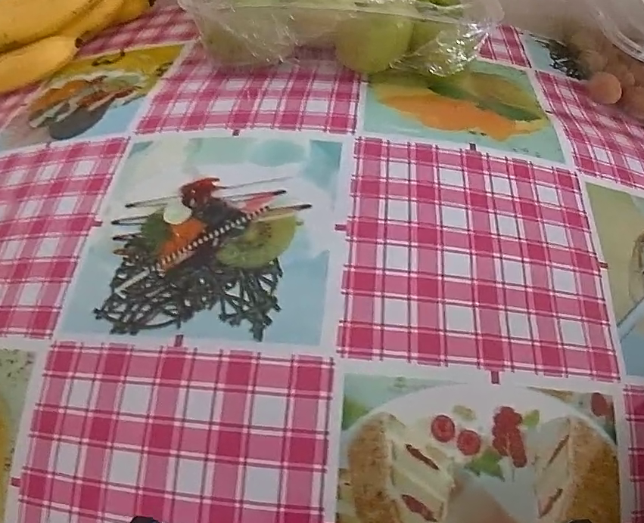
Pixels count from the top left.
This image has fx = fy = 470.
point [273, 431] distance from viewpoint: 15.7 cm
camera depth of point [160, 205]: 21.9 cm
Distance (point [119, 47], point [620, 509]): 44.1 cm
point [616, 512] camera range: 13.5 cm
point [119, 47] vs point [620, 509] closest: Point [620, 509]
